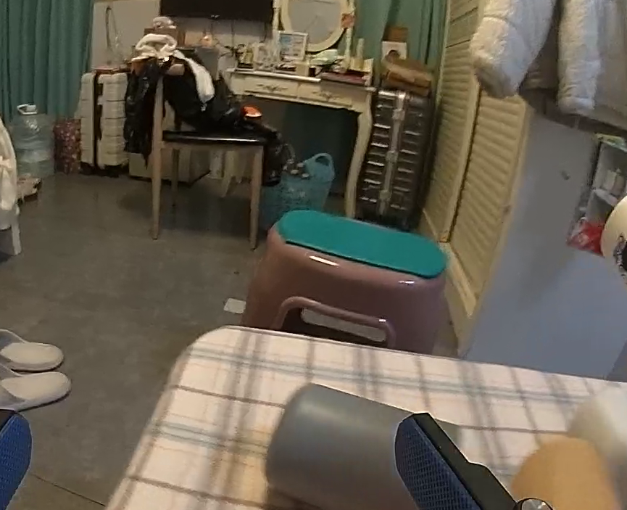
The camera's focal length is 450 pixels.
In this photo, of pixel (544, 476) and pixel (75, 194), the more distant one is pixel (75, 194).
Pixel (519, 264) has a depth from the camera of 1.21 m.
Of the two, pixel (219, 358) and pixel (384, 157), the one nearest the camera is pixel (219, 358).
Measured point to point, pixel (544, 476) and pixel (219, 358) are 0.27 m apart.
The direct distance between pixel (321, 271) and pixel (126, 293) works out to 0.91 m.
